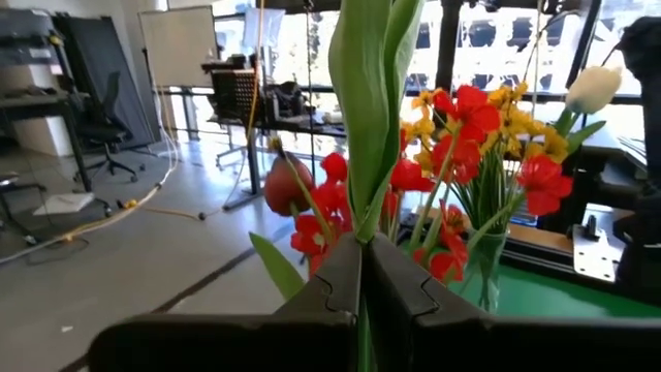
The spot at pixel (180, 110) lies at roughly 4.1 metres from the camera.
The range from the camera to the spot at pixel (61, 337) is 1.6 metres.
The range from the camera to the spot at pixel (387, 249) is 0.1 metres.
The distance from the camera to the spot at pixel (189, 121) comes out to 4.2 metres.
The camera sees the spot at pixel (65, 209) at a depth of 2.7 metres.
Measured from the camera, the spot at pixel (471, 212) is 0.4 metres away.
Seen from the camera, the spot at pixel (16, 277) lies at a depth of 2.0 metres.
